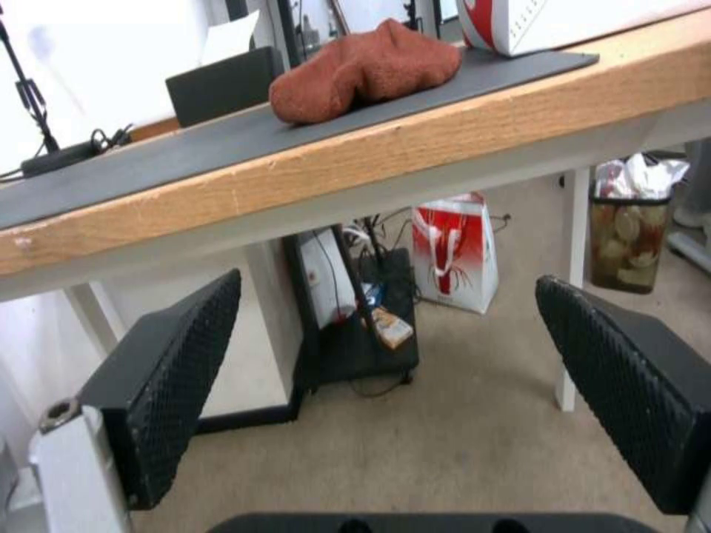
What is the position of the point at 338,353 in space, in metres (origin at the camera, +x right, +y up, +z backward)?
(-0.061, -0.219, -1.249)

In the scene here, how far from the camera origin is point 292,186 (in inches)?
8.27

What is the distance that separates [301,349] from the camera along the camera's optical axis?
4.281ft

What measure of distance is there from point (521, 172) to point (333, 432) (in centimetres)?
99.6

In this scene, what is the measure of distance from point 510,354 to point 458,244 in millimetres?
340

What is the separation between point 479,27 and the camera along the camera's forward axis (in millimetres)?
348

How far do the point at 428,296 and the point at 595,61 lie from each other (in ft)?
4.326

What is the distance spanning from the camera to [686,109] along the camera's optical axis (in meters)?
0.187

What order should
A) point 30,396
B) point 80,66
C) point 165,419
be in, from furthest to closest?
point 30,396
point 80,66
point 165,419

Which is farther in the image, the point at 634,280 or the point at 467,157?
the point at 634,280

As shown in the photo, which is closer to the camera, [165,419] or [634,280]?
[165,419]

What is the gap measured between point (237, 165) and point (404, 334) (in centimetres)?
104.6

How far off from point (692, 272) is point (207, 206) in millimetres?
1625

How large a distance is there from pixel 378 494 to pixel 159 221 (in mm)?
851

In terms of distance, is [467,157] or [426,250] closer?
[467,157]

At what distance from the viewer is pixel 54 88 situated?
0.883m

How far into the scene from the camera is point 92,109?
2.928 ft

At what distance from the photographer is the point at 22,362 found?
1.193 metres

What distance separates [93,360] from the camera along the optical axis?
3.862 feet

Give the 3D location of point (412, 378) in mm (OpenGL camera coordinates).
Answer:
(184, -270, -1184)

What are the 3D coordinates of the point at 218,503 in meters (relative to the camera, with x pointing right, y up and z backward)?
(-0.388, -0.499, -1.023)

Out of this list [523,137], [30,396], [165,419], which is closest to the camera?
[165,419]

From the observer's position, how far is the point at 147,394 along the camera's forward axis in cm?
7.6
